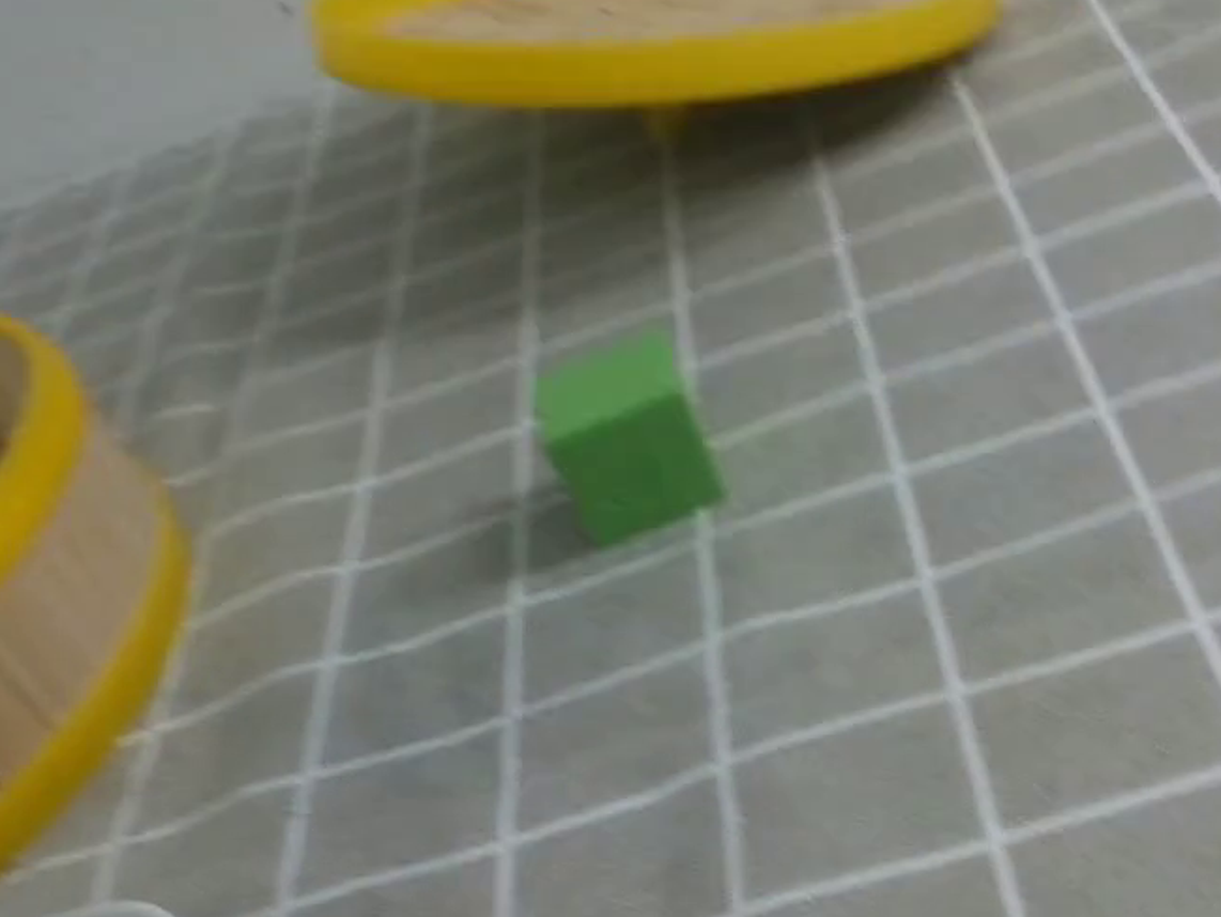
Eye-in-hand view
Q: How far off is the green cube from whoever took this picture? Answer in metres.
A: 0.406
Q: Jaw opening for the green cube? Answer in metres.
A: 0.036
